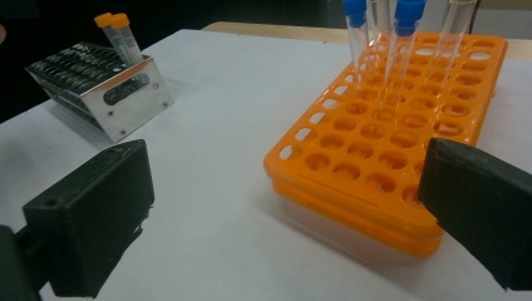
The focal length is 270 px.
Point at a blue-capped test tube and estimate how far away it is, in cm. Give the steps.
Location: (403, 47)
Edges: (390, 50), (411, 54)
Apparent size = √((411 − 390)² + (54 − 50)²) = 21 px
Physical size ≈ 1.3 cm
Depth = focal length × physical size ÷ apparent size = 270 × 1.3 ÷ 21 = 16.7 cm
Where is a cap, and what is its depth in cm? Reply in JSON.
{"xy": [118, 19], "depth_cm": 32.0}
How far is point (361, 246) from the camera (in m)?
0.193
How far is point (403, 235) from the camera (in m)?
0.160
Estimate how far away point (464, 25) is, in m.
0.187
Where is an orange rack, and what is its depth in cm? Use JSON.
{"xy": [344, 159], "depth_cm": 18.9}
